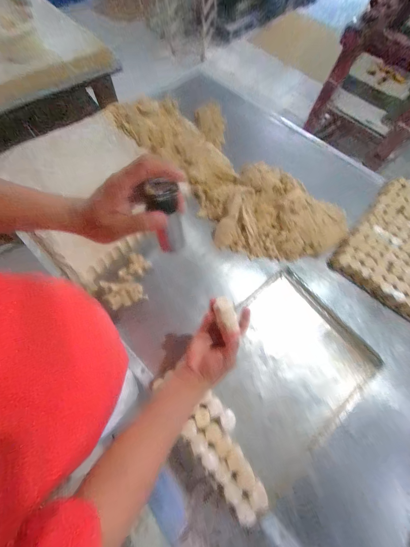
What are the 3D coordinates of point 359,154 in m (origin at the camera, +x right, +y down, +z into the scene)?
(1.108, -0.858, 1.593)

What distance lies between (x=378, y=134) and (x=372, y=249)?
139.9 centimetres

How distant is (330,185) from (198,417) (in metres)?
0.959

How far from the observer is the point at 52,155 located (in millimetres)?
776

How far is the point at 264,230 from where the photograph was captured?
0.646 meters

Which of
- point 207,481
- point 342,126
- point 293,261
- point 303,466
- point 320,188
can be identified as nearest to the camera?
point 303,466

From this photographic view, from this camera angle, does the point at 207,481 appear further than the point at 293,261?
Yes

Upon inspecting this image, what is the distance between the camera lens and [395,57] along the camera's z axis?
4.822 feet

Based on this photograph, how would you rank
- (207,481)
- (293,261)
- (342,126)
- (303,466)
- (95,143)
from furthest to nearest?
(342,126), (207,481), (95,143), (293,261), (303,466)

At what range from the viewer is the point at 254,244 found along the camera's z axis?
2.146 feet

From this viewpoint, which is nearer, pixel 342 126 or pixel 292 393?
pixel 292 393

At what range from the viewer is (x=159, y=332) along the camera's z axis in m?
0.582

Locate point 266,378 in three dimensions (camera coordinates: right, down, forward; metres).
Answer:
(0.151, 0.256, 0.541)

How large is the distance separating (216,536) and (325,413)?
1044 mm

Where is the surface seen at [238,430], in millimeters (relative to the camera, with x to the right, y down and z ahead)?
(78, 362, 509)

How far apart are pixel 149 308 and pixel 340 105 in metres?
1.913

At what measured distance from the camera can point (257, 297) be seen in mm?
612

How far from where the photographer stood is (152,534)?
0.776 meters

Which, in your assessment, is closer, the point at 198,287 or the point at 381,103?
the point at 198,287

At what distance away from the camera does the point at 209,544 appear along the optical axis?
1.011 metres

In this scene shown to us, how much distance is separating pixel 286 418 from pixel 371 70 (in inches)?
88.08

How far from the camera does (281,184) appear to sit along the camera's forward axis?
678 millimetres

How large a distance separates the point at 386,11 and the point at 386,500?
2266 mm
